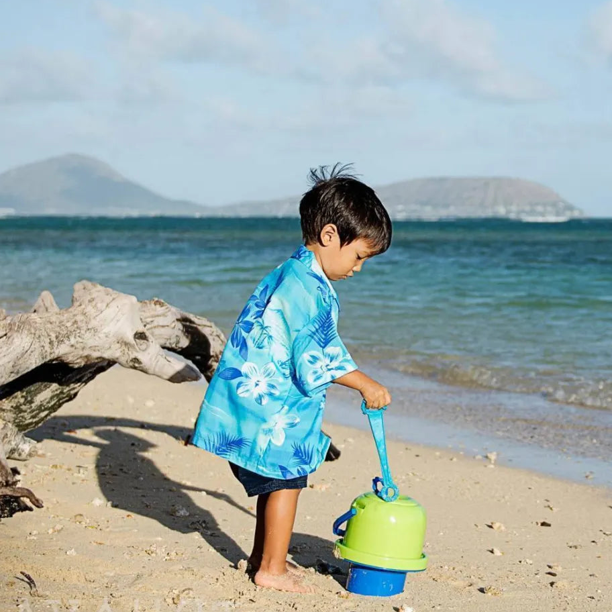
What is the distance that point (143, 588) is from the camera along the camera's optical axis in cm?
330

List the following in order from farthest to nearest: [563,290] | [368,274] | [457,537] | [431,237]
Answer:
1. [431,237]
2. [368,274]
3. [563,290]
4. [457,537]

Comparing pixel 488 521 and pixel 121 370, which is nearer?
pixel 488 521

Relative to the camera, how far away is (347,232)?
11.0ft

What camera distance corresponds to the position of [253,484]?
341cm

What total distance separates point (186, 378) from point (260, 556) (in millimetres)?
1555

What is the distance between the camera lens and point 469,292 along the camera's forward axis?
1669cm

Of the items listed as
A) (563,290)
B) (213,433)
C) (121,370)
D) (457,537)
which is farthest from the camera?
(563,290)

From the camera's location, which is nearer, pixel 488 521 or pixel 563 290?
pixel 488 521

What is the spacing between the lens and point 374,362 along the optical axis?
9.53 meters

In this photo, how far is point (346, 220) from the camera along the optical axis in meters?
3.34

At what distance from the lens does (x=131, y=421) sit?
20.9 ft

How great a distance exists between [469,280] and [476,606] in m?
16.7

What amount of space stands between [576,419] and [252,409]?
4436mm

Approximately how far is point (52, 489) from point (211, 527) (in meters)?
0.89

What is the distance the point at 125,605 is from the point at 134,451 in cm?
241

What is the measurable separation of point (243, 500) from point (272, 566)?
1.34 m

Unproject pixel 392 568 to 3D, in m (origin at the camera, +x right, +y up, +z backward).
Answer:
(0.31, -0.95, -3.31)

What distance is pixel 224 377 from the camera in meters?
3.35

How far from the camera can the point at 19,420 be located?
190 inches

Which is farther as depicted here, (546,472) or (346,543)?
(546,472)

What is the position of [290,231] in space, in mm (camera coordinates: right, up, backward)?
(-1173, 5573, -67639)

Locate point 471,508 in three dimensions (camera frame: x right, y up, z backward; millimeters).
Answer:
(874, -1071, -4827)
